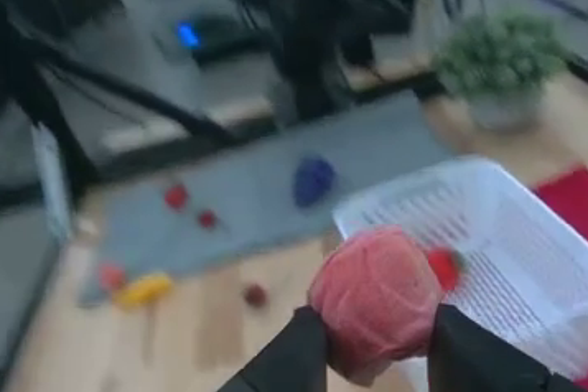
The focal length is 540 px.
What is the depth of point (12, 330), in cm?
55.7
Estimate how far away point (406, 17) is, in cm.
56.1
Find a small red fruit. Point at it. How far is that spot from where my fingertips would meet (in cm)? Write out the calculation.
Where the fingertips would meet: pixel (376, 324), depth ~ 10.9 cm
Small red fruit: pixel (445, 257), depth ~ 45.9 cm
Forward = object depth - fingertip depth = 45.9 - 10.9 = 35.0 cm
Right of the fingertips ~ 9.4 cm
Down from the fingertips ~ 0.2 cm
Straight-line distance = sqrt(forward**2 + right**2 + down**2) = sqrt(35.0**2 + 9.4**2 + 0.2**2) = 36.2 cm
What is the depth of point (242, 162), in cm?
74.4
